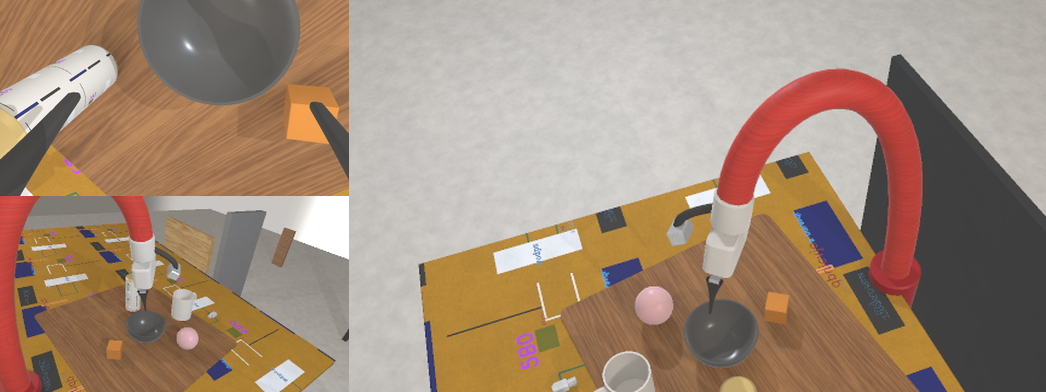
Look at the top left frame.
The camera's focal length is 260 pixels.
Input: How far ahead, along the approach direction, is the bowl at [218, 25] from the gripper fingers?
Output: Looks like 14.6 cm.
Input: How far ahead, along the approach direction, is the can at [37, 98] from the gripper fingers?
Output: Looks like 6.8 cm.
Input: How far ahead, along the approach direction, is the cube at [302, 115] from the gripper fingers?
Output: Looks like 9.1 cm.
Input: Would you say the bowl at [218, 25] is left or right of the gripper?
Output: Pretty sure it's right.
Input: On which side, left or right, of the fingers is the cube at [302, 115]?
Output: For the cube at [302, 115], it's right.
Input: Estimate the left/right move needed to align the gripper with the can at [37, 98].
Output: I'd say 11.8 cm to the left.
